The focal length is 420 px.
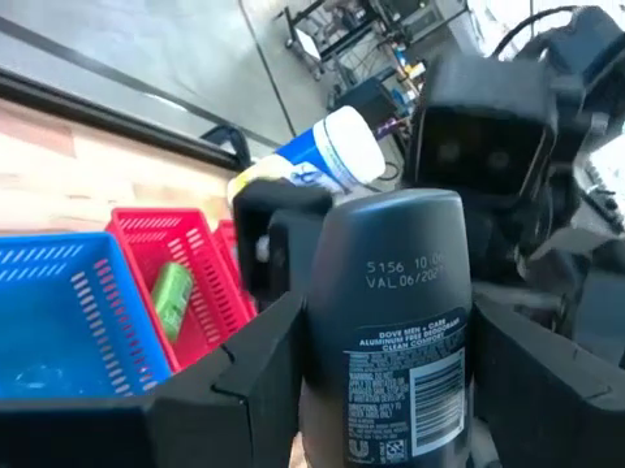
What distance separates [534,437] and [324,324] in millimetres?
44

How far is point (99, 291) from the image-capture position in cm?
48.4

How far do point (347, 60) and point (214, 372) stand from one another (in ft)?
13.619

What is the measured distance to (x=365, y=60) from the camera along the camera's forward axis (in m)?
3.794

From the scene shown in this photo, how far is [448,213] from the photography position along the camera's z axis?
8.6cm

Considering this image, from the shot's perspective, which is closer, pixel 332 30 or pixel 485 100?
pixel 485 100

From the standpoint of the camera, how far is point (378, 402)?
8.5 centimetres

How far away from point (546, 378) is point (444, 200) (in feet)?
0.127

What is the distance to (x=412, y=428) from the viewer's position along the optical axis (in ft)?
0.277

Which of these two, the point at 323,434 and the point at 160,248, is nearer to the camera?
the point at 323,434

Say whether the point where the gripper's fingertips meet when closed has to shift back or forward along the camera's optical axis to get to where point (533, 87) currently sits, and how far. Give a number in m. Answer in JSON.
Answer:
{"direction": "forward", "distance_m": 0.042}

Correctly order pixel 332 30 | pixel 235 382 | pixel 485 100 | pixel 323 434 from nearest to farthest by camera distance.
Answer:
pixel 235 382, pixel 323 434, pixel 485 100, pixel 332 30

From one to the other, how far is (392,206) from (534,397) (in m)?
0.042

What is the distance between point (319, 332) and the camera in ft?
0.297

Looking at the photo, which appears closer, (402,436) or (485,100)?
(402,436)

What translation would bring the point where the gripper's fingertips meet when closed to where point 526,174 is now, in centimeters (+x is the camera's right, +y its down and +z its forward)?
(6.3, -4.3, 4.7)

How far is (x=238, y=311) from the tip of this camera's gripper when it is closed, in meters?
0.505

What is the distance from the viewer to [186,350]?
0.575 meters

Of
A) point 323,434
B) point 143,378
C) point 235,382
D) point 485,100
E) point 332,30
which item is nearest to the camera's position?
point 235,382

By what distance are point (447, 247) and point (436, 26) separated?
3820mm

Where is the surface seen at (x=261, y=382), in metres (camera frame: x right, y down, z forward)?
(-0.008, 0.023, 0.065)

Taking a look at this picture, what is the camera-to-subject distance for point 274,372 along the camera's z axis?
0.073m

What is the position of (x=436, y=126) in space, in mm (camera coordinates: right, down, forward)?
(46, -40, 153)

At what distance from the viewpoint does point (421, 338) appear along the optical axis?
8.4 centimetres

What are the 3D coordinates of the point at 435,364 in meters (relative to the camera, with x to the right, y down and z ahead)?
(0.026, 0.027, 0.085)

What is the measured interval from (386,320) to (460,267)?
0.067 feet

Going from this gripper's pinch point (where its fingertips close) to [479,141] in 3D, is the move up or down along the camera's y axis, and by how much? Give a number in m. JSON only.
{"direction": "up", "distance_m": 0.055}
